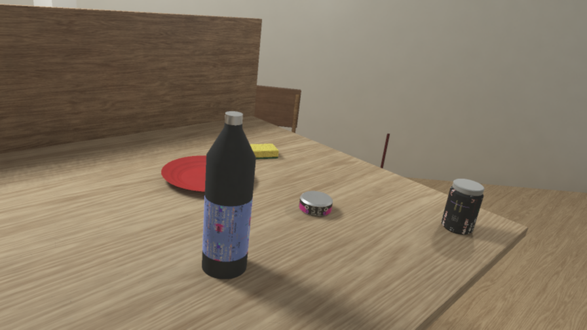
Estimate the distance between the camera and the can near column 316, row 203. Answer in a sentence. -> The depth at the can near column 316, row 203 is 1079 mm.
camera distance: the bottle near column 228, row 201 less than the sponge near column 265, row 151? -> yep
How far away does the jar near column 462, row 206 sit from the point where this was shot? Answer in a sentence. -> Along the camera's viewing axis, the jar near column 462, row 206 is 1058 mm out.
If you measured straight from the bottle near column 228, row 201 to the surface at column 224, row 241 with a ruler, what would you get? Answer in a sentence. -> The actual distance between the bottle near column 228, row 201 and the surface at column 224, row 241 is close to 81 mm.
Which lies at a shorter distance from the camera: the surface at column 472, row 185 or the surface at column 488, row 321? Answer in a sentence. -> The nearer to the camera, of the surface at column 472, row 185 and the surface at column 488, row 321, is the surface at column 472, row 185.
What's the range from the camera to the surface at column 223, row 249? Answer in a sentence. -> The surface at column 223, row 249 has a depth from the camera of 794 mm.
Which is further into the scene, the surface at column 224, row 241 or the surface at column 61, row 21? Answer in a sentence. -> Checking the surface at column 224, row 241 against the surface at column 61, row 21, the farther from the camera turns out to be the surface at column 61, row 21.
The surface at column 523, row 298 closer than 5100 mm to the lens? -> yep
